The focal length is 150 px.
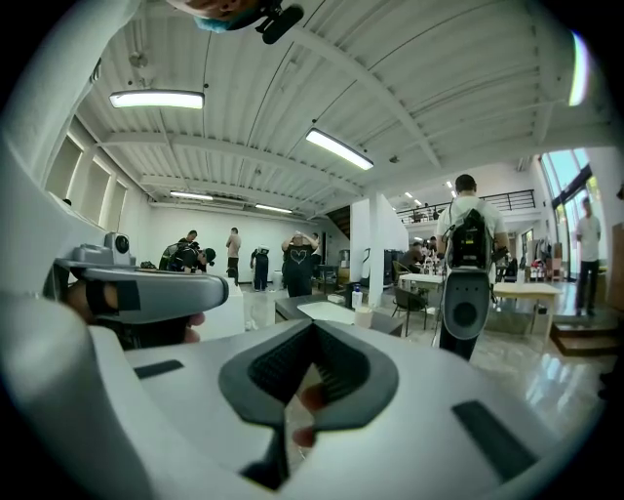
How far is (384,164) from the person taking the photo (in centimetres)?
209.1

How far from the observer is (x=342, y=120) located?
1.35 meters

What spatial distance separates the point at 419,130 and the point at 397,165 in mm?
870

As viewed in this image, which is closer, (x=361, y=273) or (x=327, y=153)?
(x=327, y=153)

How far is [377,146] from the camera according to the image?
67.28 inches

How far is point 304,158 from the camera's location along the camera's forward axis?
2.16 metres

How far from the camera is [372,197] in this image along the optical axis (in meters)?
2.74

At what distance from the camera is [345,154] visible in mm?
1572

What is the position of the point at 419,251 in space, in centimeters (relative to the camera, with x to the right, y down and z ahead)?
(212.6, 6.7, 258.9)

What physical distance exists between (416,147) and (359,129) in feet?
2.87

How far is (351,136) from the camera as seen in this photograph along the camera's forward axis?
5.202 feet

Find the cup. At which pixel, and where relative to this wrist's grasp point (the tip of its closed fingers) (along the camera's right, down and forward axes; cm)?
(363, 315), offset (22.0, 24.0, 48.0)

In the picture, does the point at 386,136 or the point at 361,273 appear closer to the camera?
the point at 386,136

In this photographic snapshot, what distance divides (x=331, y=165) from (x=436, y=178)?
5.635 feet

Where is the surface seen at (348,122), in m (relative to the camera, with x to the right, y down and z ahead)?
(0.399, -1.446, 1.370)

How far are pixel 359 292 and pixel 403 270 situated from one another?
2.39 metres

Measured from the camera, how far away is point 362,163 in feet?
5.67
